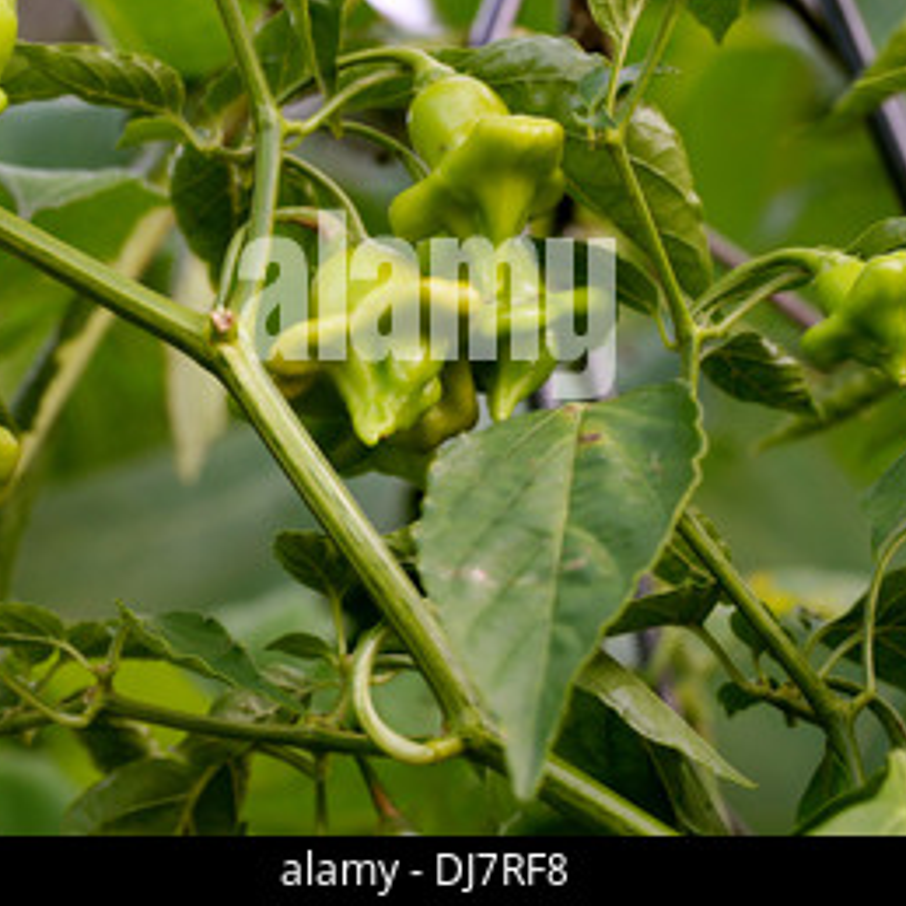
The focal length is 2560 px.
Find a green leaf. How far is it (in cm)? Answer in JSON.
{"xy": [550, 547], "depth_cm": 46.2}
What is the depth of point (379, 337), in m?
0.521
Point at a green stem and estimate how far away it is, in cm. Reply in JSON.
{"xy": [351, 533], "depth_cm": 49.5}
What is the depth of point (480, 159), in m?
0.524
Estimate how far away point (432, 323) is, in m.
0.527
